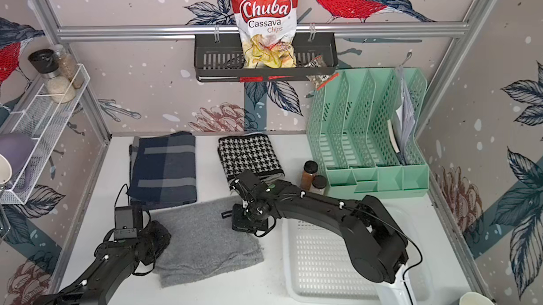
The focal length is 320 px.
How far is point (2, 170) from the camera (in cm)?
62.7
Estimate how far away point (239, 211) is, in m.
0.874
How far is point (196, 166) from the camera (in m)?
1.133
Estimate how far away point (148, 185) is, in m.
1.060
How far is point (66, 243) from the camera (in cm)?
101.0
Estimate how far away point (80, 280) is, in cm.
50.8
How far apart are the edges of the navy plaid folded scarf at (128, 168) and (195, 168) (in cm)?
23.2
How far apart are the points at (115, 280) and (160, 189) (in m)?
0.510
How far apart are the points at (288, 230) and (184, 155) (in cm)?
48.4
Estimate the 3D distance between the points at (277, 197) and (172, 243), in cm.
38.0
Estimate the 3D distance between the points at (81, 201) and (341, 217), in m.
0.908
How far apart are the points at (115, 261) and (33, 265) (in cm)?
45.3
